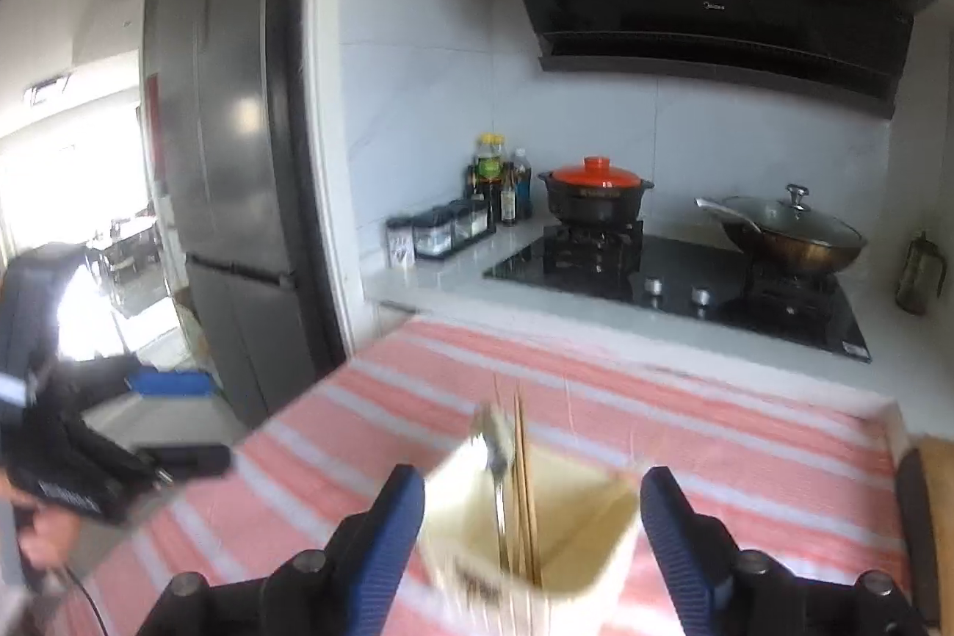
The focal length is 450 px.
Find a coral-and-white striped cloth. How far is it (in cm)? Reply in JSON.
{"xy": [797, 479], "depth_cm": 47.9}
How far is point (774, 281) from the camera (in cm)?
76.2
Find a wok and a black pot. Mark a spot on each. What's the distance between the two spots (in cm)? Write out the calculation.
Wok: pixel (805, 240), depth ≈ 65.3 cm
Black pot: pixel (573, 203), depth ≈ 88.4 cm
Offset across the image ≈ 39.9 cm
Depth offset = 88.4 − 65.3 = 23.1 cm
Total distance = √(offset across the image² + depth offset²) = √(39.9² + 23.1²) = 46.1 cm
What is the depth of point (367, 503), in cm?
46.8
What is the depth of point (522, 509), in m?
0.37
